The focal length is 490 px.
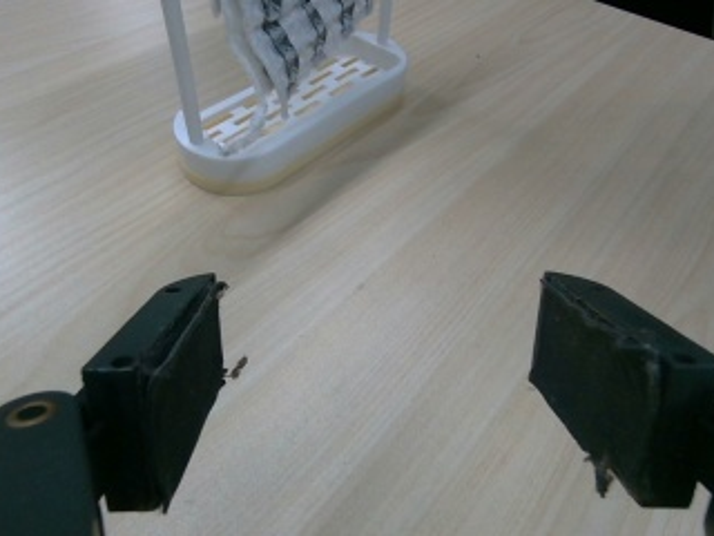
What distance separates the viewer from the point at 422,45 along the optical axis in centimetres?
38.6

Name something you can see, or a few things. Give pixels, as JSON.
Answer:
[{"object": "white rack", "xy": [295, 110]}]

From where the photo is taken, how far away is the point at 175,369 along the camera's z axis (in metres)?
0.073

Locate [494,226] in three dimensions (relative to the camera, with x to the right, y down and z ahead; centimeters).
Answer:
(7.3, -2.2, 26.1)

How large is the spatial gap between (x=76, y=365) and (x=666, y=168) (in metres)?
0.343

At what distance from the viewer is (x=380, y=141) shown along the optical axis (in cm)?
30.1

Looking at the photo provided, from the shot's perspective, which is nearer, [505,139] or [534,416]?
[534,416]

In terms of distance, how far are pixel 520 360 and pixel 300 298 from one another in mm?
101

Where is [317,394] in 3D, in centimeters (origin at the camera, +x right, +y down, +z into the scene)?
(-1.6, 5.0, 19.3)

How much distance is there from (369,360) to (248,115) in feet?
0.560

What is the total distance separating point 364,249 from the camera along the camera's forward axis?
244 mm

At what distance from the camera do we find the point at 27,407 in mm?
64

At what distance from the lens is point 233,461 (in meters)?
0.174

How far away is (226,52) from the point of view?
35.5cm

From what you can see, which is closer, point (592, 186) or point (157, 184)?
point (157, 184)

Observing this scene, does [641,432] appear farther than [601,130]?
No

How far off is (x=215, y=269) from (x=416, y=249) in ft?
0.326

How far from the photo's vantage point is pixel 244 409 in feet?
0.610
